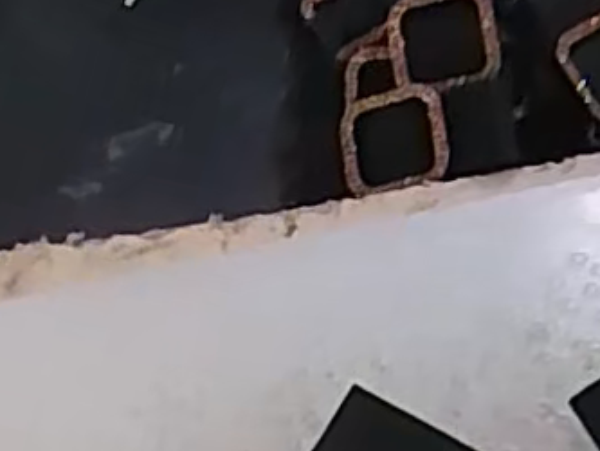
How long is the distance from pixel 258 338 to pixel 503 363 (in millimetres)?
49

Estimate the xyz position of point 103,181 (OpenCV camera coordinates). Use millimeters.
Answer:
(-56, -13, 313)

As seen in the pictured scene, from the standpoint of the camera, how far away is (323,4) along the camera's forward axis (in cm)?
33.7

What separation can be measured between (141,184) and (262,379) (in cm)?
11.0

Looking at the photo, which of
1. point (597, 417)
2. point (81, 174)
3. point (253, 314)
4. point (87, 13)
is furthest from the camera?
point (87, 13)

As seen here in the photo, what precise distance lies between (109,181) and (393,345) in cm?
12.4

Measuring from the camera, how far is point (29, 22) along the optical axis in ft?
1.198

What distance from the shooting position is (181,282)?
0.798ft

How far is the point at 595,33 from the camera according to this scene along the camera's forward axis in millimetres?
303

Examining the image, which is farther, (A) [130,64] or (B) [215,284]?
(A) [130,64]

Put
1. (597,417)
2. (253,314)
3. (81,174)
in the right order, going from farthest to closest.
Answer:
(81,174) > (253,314) > (597,417)

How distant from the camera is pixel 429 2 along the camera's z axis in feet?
0.964

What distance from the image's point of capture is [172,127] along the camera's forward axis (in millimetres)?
323

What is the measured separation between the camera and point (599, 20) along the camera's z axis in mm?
301

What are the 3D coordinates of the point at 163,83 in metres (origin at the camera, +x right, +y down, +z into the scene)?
(-0.042, -0.043, 0.335)

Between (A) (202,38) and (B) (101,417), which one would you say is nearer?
(B) (101,417)

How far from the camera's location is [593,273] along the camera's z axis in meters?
0.230

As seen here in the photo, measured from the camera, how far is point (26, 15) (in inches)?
14.48

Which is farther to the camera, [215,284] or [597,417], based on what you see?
[215,284]

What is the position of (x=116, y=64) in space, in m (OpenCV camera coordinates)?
(-0.058, -0.051, 0.344)

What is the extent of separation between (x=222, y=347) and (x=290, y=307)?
0.056ft

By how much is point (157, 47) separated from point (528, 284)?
165mm

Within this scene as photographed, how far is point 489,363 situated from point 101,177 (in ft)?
0.459
